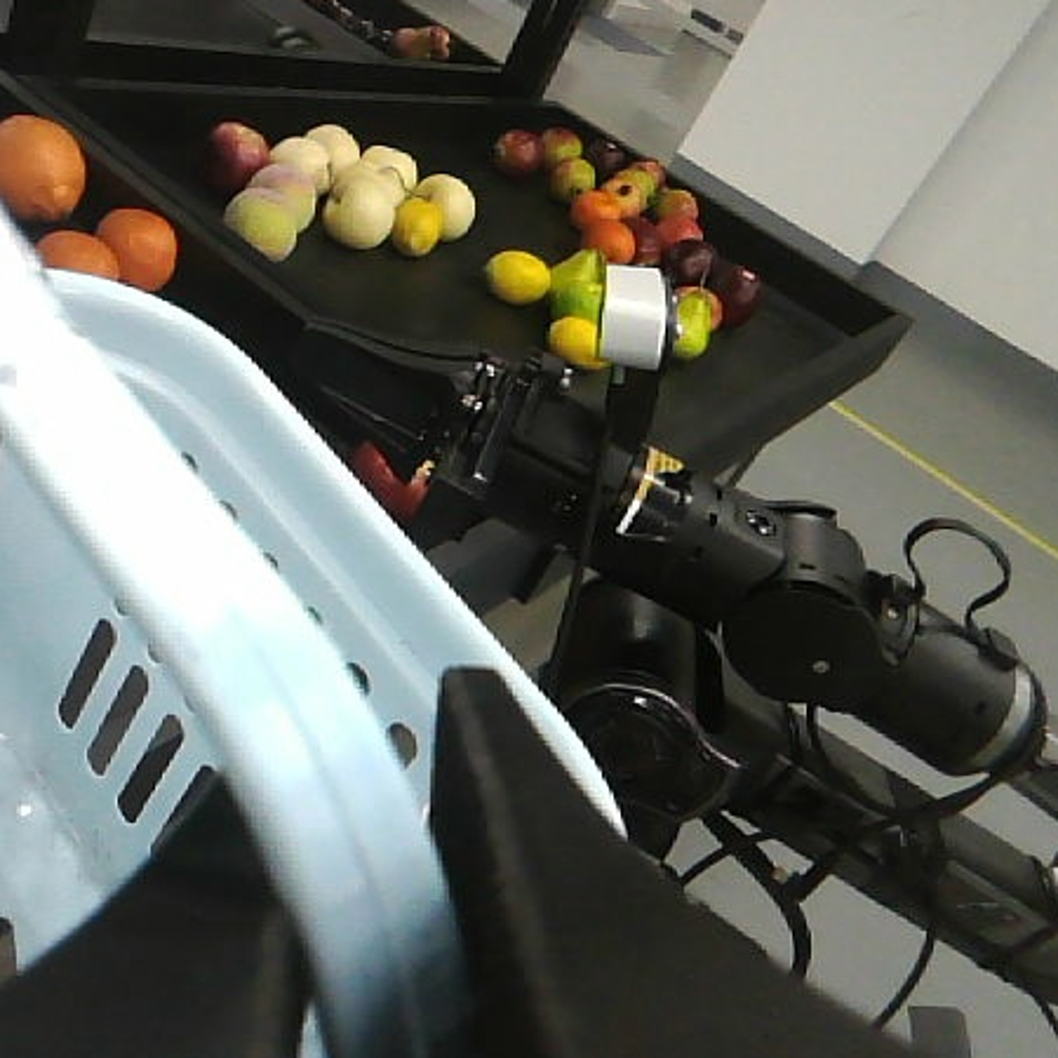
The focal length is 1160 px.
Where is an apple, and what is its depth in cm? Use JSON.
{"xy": [236, 149], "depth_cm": 127.3}
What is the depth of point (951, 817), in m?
0.53
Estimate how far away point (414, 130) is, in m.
1.73
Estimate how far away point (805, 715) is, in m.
0.50
